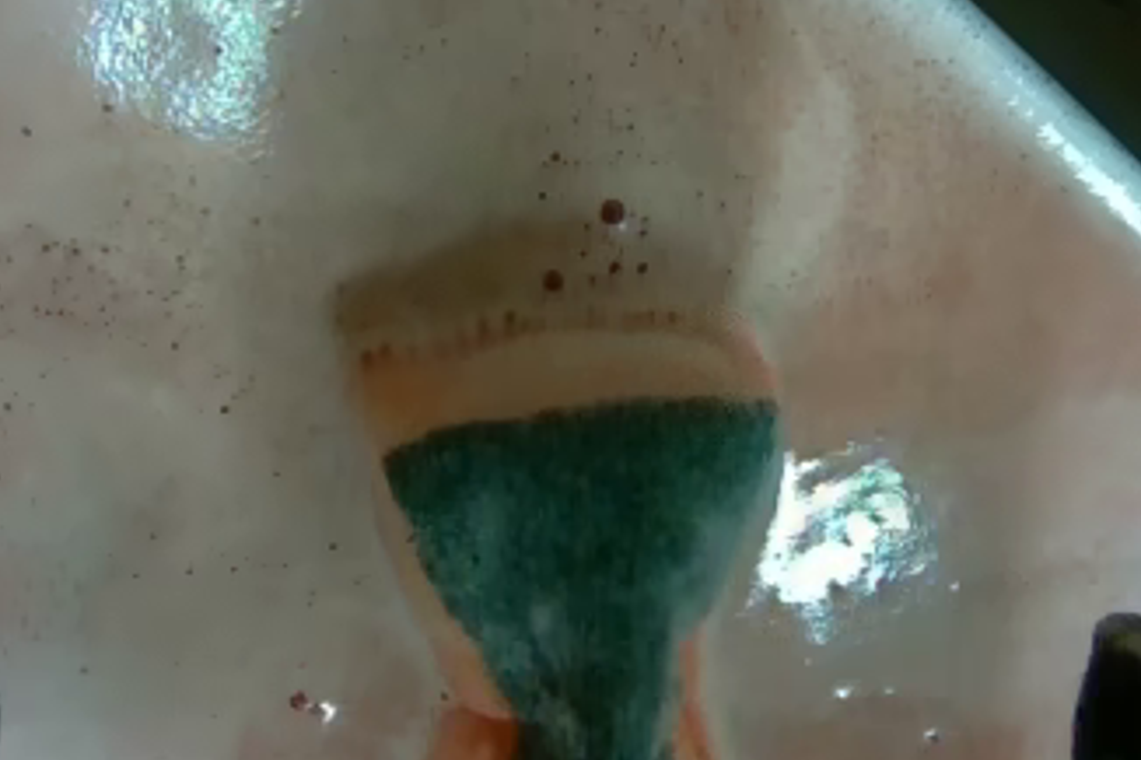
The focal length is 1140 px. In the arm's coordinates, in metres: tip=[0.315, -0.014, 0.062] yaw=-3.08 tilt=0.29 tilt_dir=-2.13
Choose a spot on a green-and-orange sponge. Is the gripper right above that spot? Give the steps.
Green-and-orange sponge: at (575, 506)
Spot straight below the gripper: (482, 525)
Error right in the picture: about 0.010 m
Error up in the picture: about 0.002 m
Picture right, in the arm's axes = (cos(yaw), sin(yaw)) = (cos(-3.08), sin(-3.08)) = (-0.998, -0.062)
Picture up, in the arm's axes = (-sin(yaw), cos(yaw)) = (0.062, -0.998)
Move = error right * picture right + error up * picture up = 0.010 * (-0.998, -0.062) + 0.002 * (0.062, -0.998) = (-0.010, -0.003) m
Goal = tip + move = (0.315, -0.014) + (-0.010, -0.003) = (0.305, -0.017) m
Distance to move = sqrt((-0.010)^2 + (-0.003)^2) = 0.010 m
Lined up (within 0.02 m)? 0.010 < 0.02, so yes
